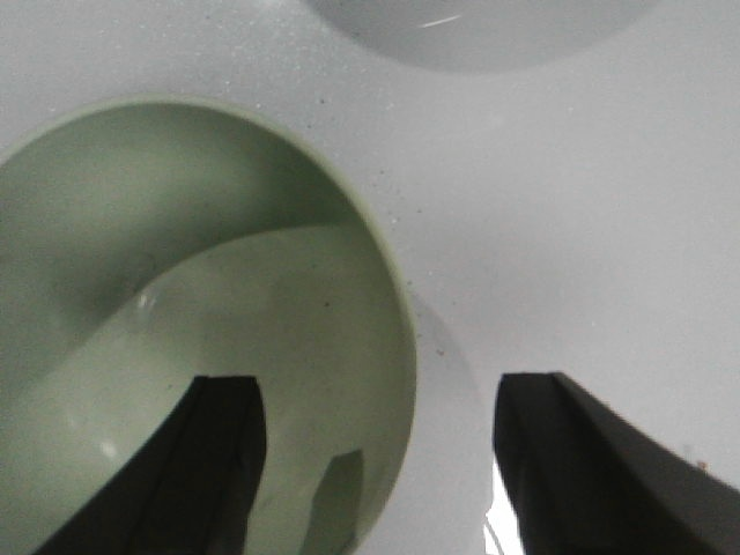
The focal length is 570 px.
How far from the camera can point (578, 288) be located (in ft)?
0.623

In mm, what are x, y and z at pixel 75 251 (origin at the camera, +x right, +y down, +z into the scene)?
(-91, -4, 180)

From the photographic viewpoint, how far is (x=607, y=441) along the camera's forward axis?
0.271 ft

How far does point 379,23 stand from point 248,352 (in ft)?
0.403

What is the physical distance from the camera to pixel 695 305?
0.610 ft

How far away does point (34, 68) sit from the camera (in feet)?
0.697

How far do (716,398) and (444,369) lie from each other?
87mm

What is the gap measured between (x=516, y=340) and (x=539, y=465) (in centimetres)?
10.8

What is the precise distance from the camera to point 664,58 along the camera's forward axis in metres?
0.190

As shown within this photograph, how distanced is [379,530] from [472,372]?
0.062m

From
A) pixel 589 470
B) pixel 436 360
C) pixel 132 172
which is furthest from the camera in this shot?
pixel 436 360

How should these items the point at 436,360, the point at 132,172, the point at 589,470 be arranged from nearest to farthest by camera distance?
the point at 589,470
the point at 132,172
the point at 436,360

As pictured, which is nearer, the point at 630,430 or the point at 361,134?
the point at 630,430

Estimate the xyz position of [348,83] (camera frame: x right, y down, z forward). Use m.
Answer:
(-0.006, -0.063, 0.201)

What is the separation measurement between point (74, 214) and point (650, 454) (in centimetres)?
16.4

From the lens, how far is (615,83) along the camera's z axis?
7.53 inches

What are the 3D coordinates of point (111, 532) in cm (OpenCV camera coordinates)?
(-3.2, 3.3, 7.1)

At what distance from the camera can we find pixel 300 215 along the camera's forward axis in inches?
7.57

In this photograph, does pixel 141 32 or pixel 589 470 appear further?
pixel 141 32

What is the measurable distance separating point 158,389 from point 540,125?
15.8 cm

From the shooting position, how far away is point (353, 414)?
190mm

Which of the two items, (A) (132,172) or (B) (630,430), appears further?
(A) (132,172)

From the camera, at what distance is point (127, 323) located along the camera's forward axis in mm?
196
